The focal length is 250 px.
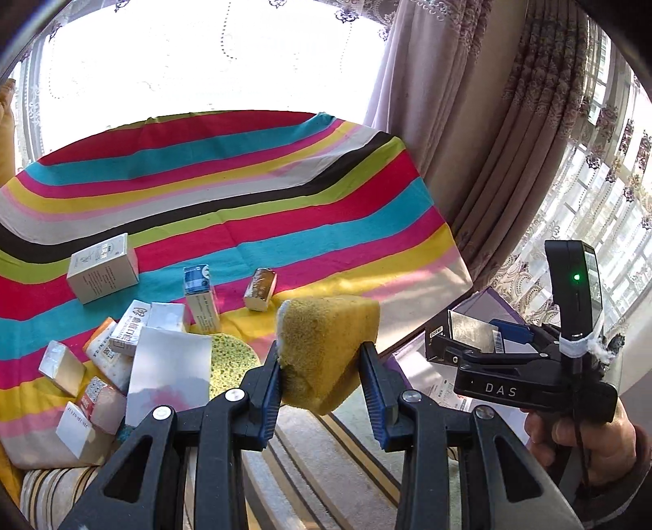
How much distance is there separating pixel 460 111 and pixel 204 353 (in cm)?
83.7

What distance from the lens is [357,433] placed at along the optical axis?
0.158m

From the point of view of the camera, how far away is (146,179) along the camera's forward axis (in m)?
0.433

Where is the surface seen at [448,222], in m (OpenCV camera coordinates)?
(0.583, -0.273, 1.031)

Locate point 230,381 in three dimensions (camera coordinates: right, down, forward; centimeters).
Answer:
(-8.3, 9.0, 20.5)

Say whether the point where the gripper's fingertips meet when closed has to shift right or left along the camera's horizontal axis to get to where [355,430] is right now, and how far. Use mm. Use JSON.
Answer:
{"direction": "right", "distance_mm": 25}

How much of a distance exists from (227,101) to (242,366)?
628 millimetres

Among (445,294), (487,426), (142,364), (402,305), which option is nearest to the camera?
(487,426)

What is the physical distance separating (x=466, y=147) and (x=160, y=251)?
0.959 meters

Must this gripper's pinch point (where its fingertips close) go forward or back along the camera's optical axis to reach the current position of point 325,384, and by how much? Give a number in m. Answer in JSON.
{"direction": "back", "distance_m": 0.034}

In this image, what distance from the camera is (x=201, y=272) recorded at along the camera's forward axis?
0.207 m

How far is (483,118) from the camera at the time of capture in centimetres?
62.0

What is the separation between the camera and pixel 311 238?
1.308 feet

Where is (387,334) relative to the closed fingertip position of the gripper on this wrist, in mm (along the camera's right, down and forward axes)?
(81, 29, 167)

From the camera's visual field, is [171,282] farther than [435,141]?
No

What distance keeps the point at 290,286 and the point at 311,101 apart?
59.4 cm

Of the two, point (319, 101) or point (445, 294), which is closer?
point (445, 294)

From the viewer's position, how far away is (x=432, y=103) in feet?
1.302

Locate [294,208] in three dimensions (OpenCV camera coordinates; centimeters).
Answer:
(-5.1, -13.6, 45.3)

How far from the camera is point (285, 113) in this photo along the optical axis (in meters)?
0.576

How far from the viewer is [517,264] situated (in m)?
0.907

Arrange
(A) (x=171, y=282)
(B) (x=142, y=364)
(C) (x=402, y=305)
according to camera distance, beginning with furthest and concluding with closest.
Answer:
(C) (x=402, y=305) → (A) (x=171, y=282) → (B) (x=142, y=364)

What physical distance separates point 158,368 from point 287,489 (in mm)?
127

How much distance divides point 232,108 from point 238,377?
0.633 m

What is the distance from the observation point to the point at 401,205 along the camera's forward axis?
0.475 metres

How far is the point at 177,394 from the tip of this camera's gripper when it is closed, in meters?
0.118

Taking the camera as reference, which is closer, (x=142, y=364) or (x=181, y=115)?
(x=142, y=364)
